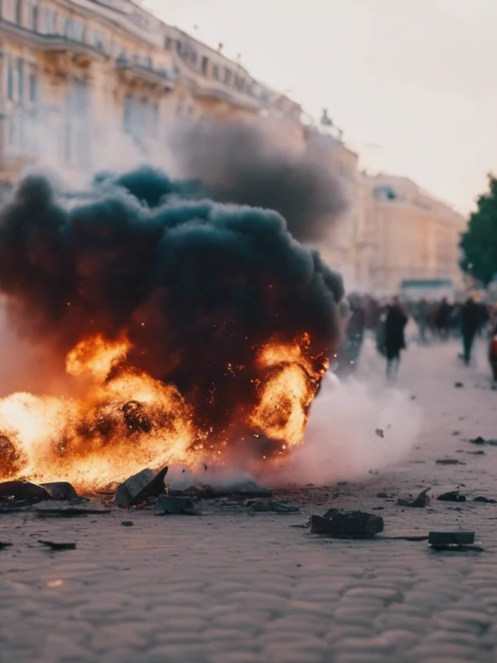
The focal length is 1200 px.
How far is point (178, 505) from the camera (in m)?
8.547
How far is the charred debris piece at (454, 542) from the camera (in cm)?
720.5
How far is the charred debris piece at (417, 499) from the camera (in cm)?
919.5
